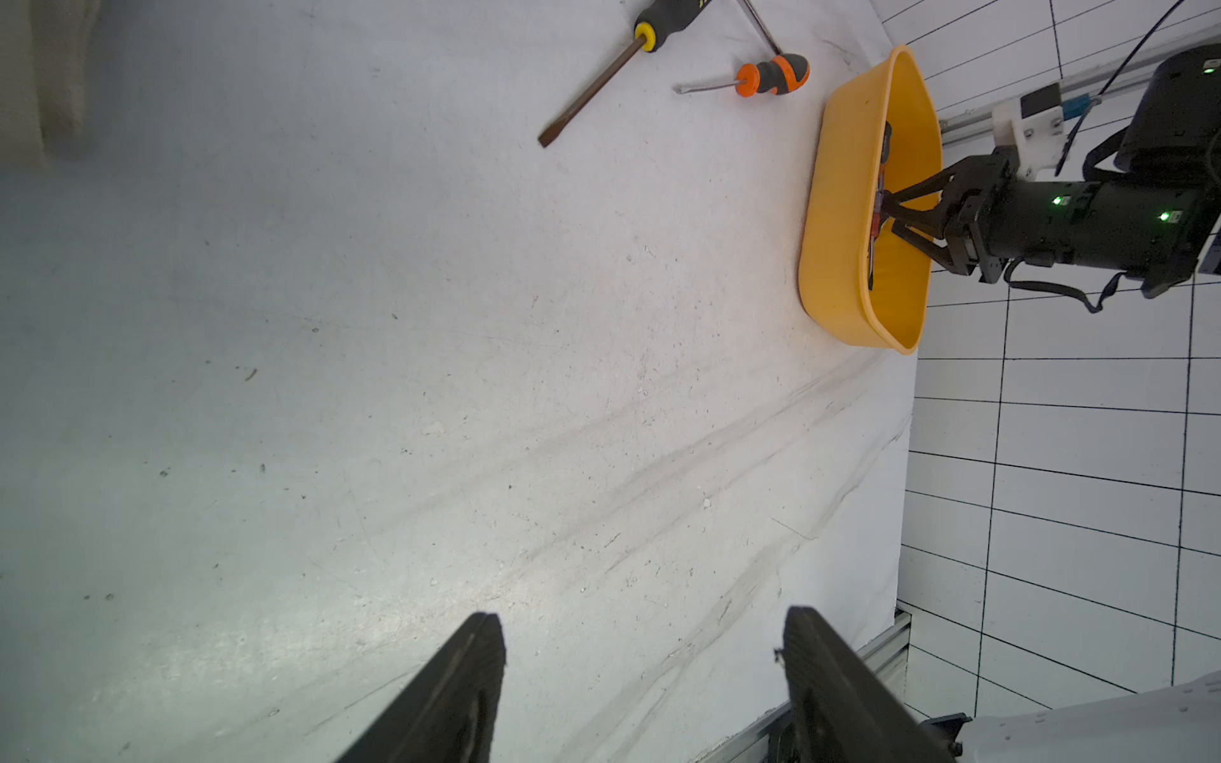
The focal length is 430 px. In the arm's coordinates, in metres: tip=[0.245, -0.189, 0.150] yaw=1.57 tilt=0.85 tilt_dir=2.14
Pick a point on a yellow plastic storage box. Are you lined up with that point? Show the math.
Yellow plastic storage box: at (867, 319)
Where the gripper would land if lowered straight down: (423, 492)
Error right in the image ≈ 0.322 m
Error up in the image ≈ 0.084 m
Image right, in the arm's axes = (cos(yaw), sin(yaw)) = (cos(1.57), sin(1.57)) = (0.001, 1.000)
Image up, in the arm's axes = (-sin(yaw), cos(yaw)) = (-1.000, 0.001)
Move = error right * image right + error up * image up = 0.322 * (0.001, 1.000) + 0.084 * (-1.000, 0.001) = (-0.084, 0.322) m
New position = tip + move = (0.245, -0.189) + (-0.084, 0.322) = (0.161, 0.133) m
Length of the move = sqrt((-0.084)^2 + 0.322^2) = 0.333 m
Lined up (within 0.02 m)? 0.333 >= 0.02, so no
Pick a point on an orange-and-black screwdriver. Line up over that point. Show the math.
Orange-and-black screwdriver: at (778, 75)
Where the gripper would land if lowered straight down: (423, 492)
Error right in the image ≈ 0.252 m
Error up in the image ≈ 0.257 m
Image right, in the arm's axes = (cos(yaw), sin(yaw)) = (cos(1.57), sin(1.57)) = (0.001, 1.000)
Image up, in the arm's axes = (-sin(yaw), cos(yaw)) = (-1.000, 0.001)
Move = error right * image right + error up * image up = 0.252 * (0.001, 1.000) + 0.257 * (-1.000, 0.001) = (-0.257, 0.252) m
New position = tip + move = (0.245, -0.189) + (-0.257, 0.252) = (-0.012, 0.063) m
Length of the move = sqrt((-0.257)^2 + 0.252^2) = 0.360 m
Lined up to begin with (within 0.02 m)? 0.360 >= 0.02, so no
